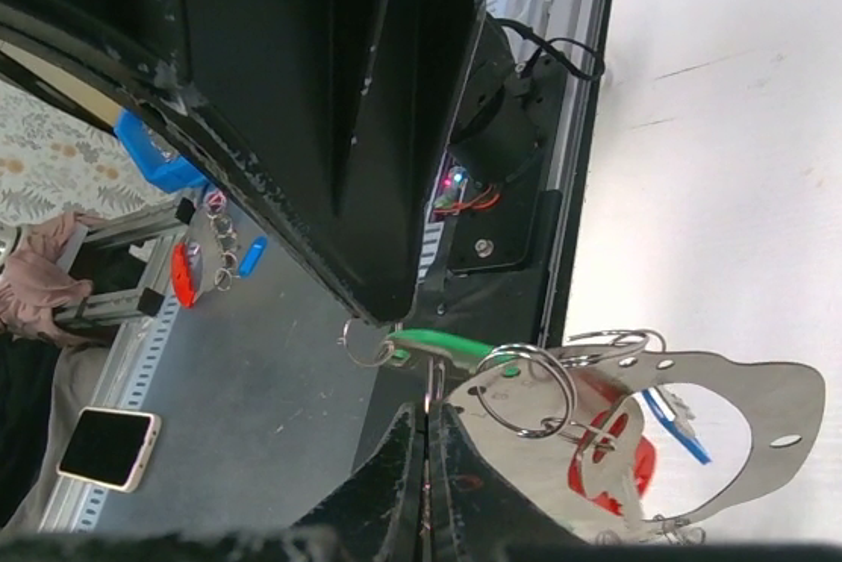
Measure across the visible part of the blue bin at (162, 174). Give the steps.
Actual size ≈ 10.9 cm
Edge pixels: (115, 126), (188, 187)
Size in pixels = sqrt((188 - 115)^2 + (187 - 126)^2) = 95 px
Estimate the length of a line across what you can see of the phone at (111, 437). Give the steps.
Actual size ≈ 7.9 cm
Edge pixels: (97, 485), (119, 411)
Size in pixels = sqrt((119 - 97)^2 + (485 - 411)^2) = 77 px
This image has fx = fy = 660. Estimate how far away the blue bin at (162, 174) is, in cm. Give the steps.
Depth = focal length * actual size / size in pixels = 660 * 10.9 / 95 = 75.7 cm
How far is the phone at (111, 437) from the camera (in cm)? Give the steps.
Depth = focal length * actual size / size in pixels = 660 * 7.9 / 77 = 67.7 cm
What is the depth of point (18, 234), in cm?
92.2
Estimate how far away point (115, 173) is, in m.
2.385
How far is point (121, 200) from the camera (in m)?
2.399
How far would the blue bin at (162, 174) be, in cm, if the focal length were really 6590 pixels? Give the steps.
Depth = focal length * actual size / size in pixels = 6590 * 10.9 / 95 = 756.1 cm
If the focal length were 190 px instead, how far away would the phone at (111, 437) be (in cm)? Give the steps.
Depth = focal length * actual size / size in pixels = 190 * 7.9 / 77 = 19.5 cm
